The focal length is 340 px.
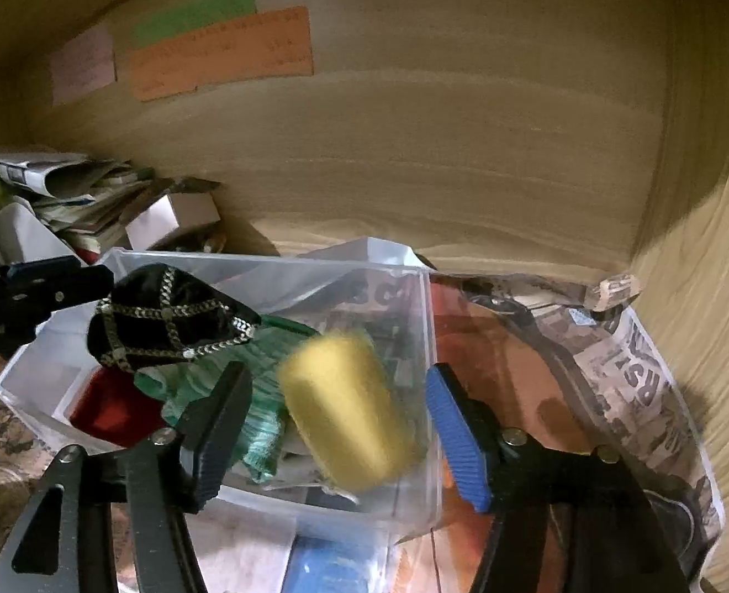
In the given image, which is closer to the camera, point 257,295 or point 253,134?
point 257,295

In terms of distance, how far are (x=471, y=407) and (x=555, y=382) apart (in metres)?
0.180

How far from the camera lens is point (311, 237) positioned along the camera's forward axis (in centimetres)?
33.2

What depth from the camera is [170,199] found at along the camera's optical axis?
25.8 cm

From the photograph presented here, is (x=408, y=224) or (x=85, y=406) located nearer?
(x=85, y=406)

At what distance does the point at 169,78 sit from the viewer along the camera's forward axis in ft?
0.802

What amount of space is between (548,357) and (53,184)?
46.9cm

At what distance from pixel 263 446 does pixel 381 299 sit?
5.34 inches

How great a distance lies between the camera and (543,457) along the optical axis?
0.235 feet

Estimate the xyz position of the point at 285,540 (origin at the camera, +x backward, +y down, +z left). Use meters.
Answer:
(-0.143, 0.129, 0.039)

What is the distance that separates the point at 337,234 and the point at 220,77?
0.192 m

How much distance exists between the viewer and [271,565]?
0.130 metres

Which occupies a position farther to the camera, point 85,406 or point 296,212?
point 296,212

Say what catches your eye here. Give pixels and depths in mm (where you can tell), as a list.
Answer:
- blurred yellow sponge [352,412]
- green cloth [267,419]: 127 mm
- clear plastic bin [418,307]

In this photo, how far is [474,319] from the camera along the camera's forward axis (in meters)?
0.297

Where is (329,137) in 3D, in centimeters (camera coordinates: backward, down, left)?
(-26.8, -13.5, 2.8)

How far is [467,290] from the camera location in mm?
329

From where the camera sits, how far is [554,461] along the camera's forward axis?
0.070 metres
